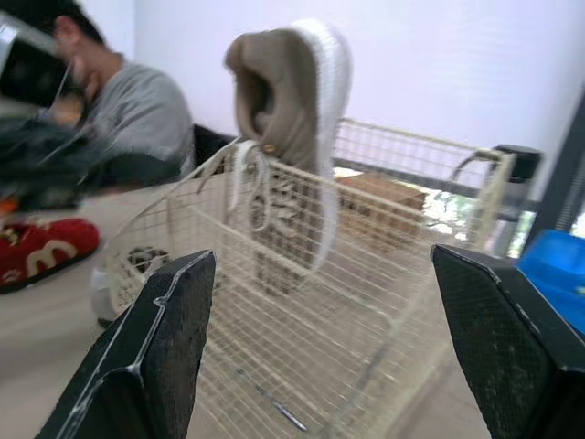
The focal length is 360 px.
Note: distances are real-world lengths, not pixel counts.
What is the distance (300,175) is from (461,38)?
68.0 centimetres

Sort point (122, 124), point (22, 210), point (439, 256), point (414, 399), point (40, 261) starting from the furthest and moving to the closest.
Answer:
point (122, 124) > point (40, 261) > point (414, 399) > point (22, 210) > point (439, 256)

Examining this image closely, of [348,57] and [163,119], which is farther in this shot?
[163,119]

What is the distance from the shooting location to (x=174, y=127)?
0.913m

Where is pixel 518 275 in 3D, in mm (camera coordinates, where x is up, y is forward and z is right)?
(-11, 73, 47)

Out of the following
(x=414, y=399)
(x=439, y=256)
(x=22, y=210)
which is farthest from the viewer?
(x=414, y=399)

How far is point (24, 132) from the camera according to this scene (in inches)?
7.97

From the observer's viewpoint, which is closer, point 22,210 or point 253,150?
point 22,210

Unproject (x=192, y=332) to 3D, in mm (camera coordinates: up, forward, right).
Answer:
(-25, 82, -23)

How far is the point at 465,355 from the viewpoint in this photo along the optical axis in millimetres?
82

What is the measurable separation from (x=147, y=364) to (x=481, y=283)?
6.7 centimetres

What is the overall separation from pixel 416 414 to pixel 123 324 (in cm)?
29.4

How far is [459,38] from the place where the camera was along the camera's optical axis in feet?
2.522

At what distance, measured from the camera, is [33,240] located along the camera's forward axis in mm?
418

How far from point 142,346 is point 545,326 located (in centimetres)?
6.9

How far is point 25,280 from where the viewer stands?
0.412 m

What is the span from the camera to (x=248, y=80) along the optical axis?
0.330m

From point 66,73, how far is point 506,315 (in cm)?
29.4

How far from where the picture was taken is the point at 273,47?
30.6 centimetres

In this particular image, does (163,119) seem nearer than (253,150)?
No

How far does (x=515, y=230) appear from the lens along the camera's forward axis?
0.511m

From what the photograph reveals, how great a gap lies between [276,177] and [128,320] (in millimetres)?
267

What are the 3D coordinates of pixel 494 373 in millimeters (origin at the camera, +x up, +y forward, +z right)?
(-30, 70, 40)
